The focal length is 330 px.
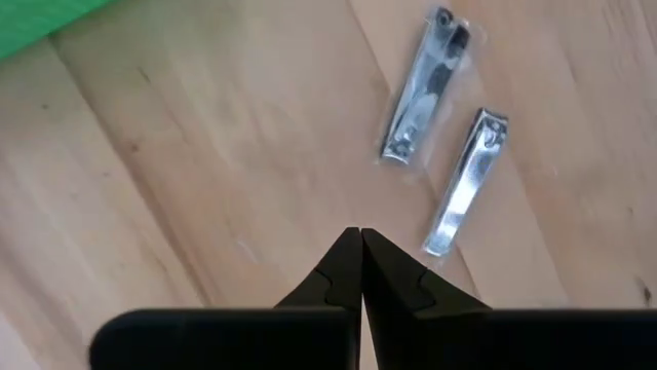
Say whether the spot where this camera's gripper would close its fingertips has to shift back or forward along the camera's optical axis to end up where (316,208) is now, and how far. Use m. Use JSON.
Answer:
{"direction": "forward", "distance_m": 0.062}

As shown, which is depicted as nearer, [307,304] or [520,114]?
[307,304]

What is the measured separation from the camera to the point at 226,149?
165 mm

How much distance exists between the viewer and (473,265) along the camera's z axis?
0.18 metres

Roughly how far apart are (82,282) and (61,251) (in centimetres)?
1.9

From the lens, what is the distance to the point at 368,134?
6.67 inches

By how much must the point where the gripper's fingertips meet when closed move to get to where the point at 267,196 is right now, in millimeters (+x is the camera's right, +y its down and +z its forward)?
(-43, -15, 60)

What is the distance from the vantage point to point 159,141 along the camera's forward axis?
0.16 m

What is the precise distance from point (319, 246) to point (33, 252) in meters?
0.14

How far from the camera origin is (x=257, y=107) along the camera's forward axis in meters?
0.16

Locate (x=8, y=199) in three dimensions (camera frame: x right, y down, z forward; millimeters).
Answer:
(-158, 5, 161)

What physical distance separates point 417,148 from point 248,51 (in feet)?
0.32

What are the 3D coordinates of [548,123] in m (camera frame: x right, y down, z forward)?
(0.116, -0.035, 0.175)

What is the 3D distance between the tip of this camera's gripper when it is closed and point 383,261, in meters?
0.03

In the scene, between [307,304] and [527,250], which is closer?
[307,304]

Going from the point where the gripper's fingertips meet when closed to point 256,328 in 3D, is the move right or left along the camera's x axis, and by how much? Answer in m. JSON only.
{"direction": "left", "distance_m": 0.018}

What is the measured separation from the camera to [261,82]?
0.535 feet

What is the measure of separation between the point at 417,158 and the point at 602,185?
4.18 inches

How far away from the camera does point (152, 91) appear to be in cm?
16.0

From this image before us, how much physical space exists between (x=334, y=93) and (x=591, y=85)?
0.452 ft

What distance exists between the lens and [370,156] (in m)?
0.17

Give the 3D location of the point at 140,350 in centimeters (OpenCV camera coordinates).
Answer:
(-2.1, 1.7, 3.5)

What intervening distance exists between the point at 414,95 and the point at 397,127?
18 millimetres

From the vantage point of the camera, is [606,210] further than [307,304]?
Yes

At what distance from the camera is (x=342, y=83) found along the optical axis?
0.17 metres
